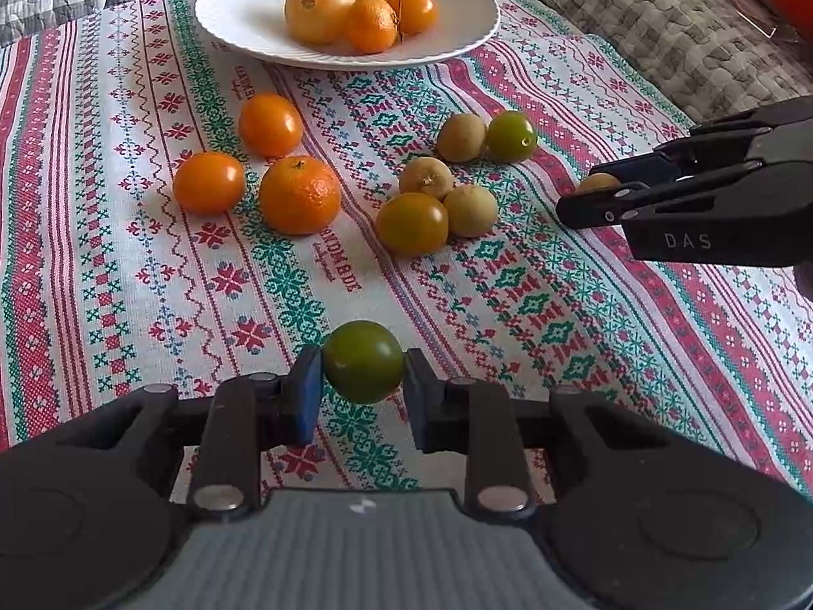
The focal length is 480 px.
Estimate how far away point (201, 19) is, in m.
0.27
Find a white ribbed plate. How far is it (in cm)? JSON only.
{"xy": [241, 4], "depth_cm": 31.4}
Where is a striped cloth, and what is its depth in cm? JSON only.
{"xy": [37, 275], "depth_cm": 19.4}
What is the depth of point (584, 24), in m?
0.39
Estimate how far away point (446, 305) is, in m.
0.21
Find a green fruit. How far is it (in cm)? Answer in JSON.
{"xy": [363, 360], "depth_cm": 14.0}
